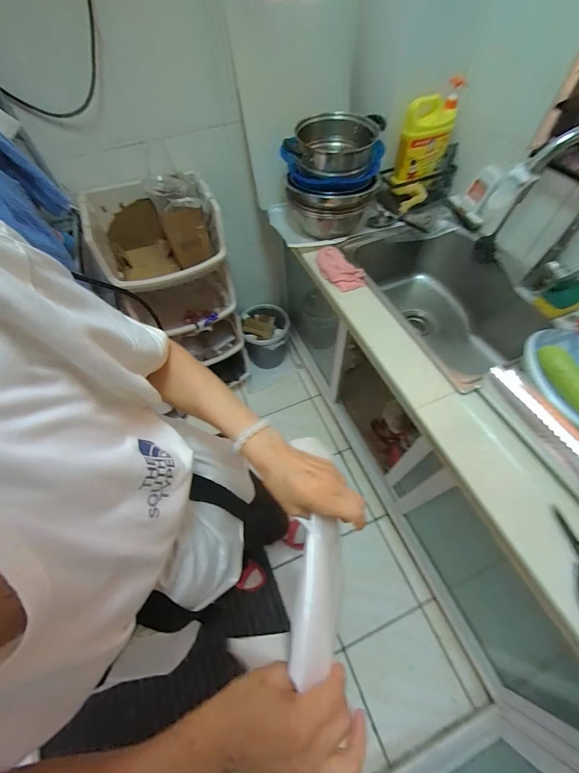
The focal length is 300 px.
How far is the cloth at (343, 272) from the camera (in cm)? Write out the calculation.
Opposite edges: (317, 251), (359, 288)
Physical size ≈ 15.5 cm
Size in pixels = √((359 - 317)² + (288 - 251)²) = 56 px
Depth = focal length × physical size / size in pixels = 300 × 15.5 / 56 = 83.0 cm
